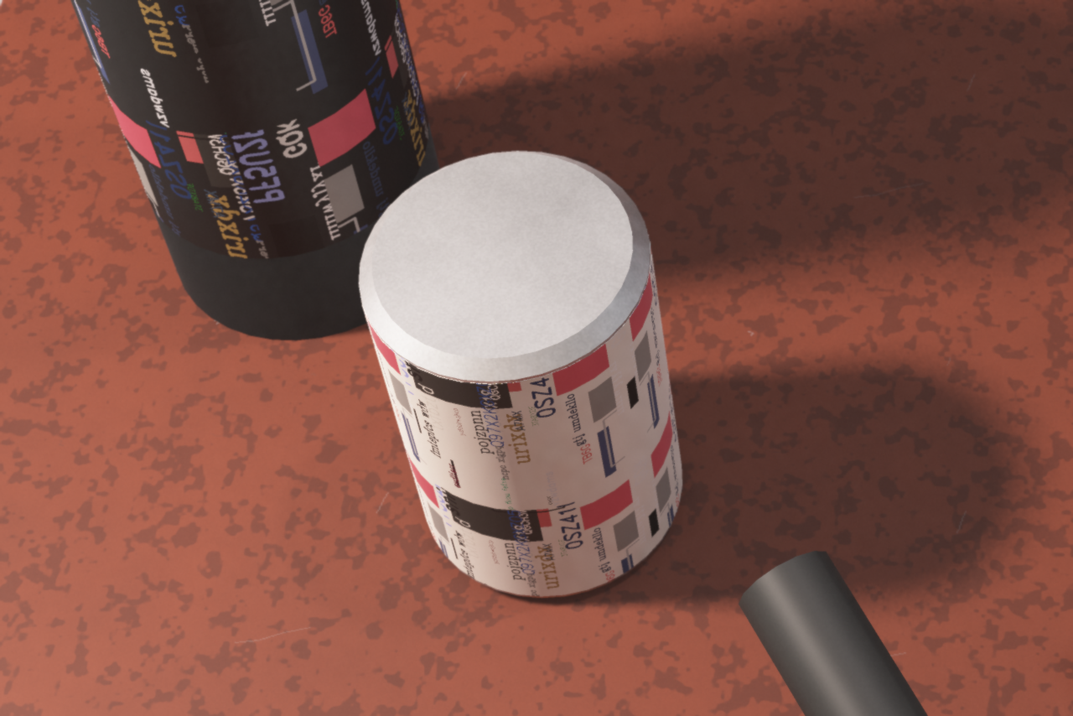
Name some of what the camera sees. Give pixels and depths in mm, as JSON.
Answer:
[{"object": "can", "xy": [527, 370], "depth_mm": 591}]

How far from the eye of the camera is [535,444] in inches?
24.15

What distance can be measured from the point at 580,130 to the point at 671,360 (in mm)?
97

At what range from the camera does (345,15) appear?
0.656 m

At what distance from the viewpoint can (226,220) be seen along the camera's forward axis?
699mm

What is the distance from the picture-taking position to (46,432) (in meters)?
0.734

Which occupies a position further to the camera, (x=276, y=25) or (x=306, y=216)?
(x=306, y=216)

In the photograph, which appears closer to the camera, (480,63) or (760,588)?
(760,588)

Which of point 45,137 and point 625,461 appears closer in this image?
point 625,461

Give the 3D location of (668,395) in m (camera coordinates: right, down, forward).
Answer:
(0.035, 0.010, 0.652)

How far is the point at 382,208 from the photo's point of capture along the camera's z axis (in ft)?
2.341

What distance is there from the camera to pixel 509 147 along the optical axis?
2.556ft

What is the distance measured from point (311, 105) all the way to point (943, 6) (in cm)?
23.5

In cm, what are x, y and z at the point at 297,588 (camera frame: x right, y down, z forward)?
(-6.8, 6.5, 69.0)

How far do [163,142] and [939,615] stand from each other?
0.819ft

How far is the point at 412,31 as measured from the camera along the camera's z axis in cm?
81.5

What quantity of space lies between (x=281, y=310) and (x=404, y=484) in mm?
68

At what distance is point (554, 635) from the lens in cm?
67.0
